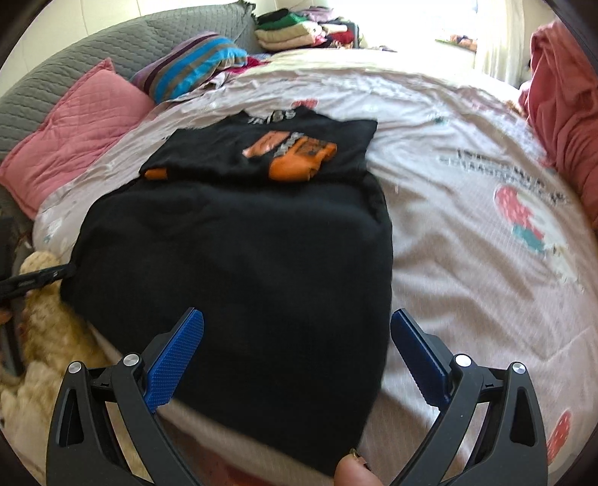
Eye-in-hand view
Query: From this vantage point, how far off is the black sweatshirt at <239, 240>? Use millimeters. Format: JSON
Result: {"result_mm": 193}
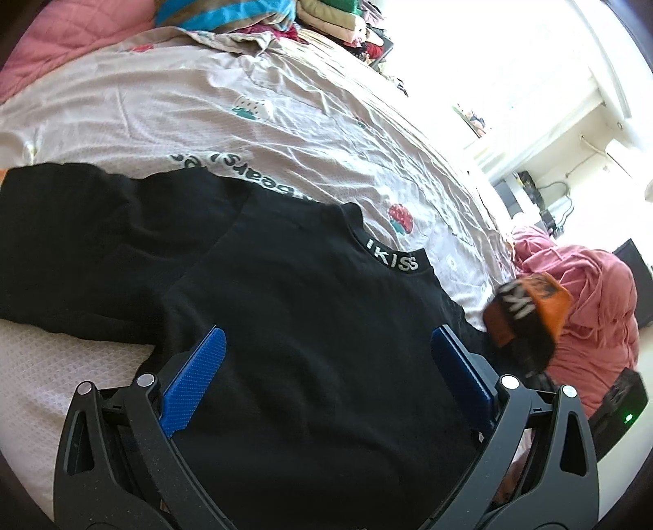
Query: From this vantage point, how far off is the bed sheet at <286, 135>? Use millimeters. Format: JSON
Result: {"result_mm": 307}
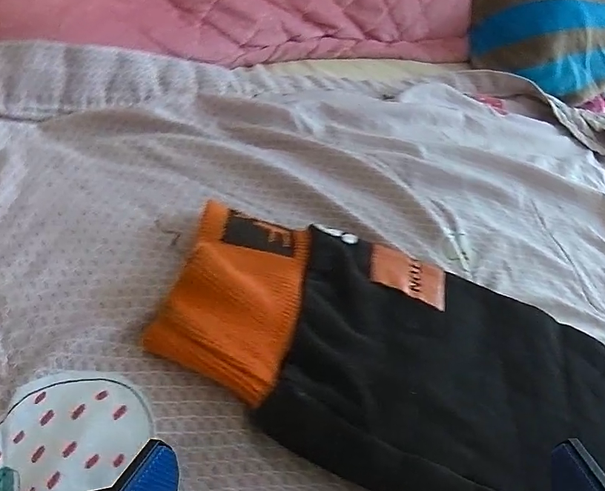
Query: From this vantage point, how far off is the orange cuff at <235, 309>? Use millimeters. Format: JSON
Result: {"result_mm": 162}
